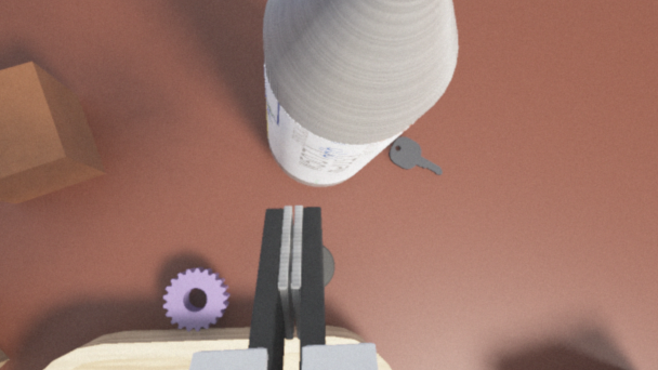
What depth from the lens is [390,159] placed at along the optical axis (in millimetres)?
296

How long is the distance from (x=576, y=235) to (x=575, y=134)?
0.07 m

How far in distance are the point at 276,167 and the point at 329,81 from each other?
6.28 inches

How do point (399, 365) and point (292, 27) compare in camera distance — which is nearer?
point (292, 27)

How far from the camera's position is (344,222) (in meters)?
0.29

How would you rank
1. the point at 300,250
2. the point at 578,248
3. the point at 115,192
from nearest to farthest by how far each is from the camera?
the point at 300,250
the point at 115,192
the point at 578,248

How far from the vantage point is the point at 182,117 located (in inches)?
11.12

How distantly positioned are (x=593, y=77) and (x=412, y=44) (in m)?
0.28

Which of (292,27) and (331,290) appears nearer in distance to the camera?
(292,27)

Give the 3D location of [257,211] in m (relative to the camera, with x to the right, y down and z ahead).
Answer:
(-0.047, 0.017, 0.280)

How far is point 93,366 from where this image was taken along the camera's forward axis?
25.4cm

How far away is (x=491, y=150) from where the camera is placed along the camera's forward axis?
0.31 metres

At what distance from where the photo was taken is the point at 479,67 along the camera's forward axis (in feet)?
1.03

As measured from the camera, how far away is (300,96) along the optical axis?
0.14 m

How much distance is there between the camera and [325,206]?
287 mm

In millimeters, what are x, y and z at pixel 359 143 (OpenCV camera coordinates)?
(12, -16, 164)

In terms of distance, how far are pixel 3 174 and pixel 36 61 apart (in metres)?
0.10

